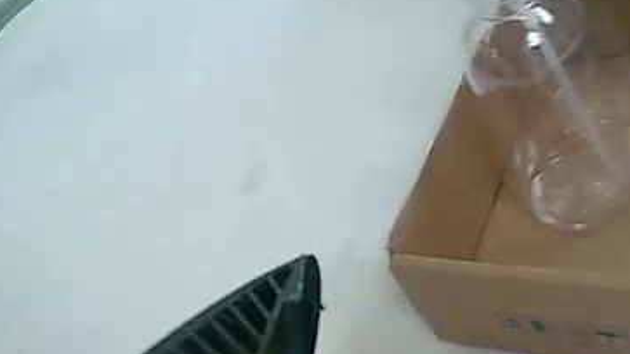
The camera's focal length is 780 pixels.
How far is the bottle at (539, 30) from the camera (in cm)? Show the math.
Real size ~ 3.9 cm
Edge pixels: (470, 62), (584, 11)
Size in the image = sqrt((584 - 470)**2 + (62 - 11)**2) = 125 px
Depth = focal length * real size / size in the image = 780 * 3.9 / 125 = 24.3 cm
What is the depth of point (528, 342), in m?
0.266
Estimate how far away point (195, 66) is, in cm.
50.4
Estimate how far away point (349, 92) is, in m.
0.417
